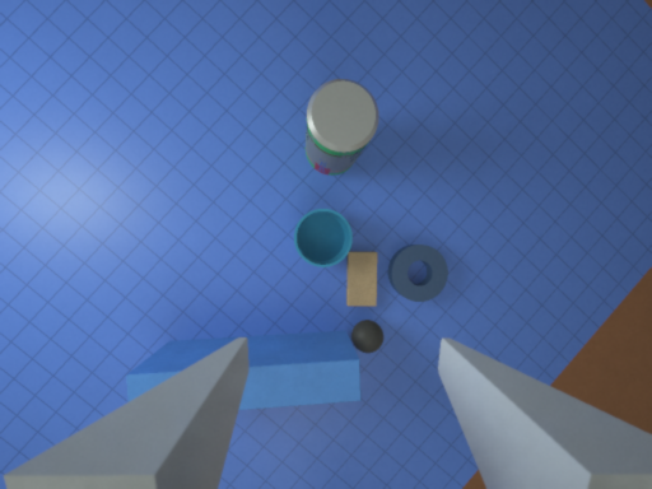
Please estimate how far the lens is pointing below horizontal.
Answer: 85 deg
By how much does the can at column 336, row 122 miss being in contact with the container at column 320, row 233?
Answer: 0.046 metres
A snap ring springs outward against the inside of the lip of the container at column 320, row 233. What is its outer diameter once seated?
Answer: 0.061 metres
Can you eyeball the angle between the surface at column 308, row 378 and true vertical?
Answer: 90 deg
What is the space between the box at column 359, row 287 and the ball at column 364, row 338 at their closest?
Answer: 0.017 metres
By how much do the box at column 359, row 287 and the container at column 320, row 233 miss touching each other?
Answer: 0.005 metres
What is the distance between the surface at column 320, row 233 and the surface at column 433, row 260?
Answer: 0.145 metres
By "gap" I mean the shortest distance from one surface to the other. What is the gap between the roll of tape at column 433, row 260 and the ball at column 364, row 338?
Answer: 0.046 metres
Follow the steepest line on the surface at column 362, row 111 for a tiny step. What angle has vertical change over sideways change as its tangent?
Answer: 0 deg
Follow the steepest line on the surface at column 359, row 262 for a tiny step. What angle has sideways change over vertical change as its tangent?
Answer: 90 deg
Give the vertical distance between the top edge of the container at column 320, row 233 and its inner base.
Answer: 0.039 metres
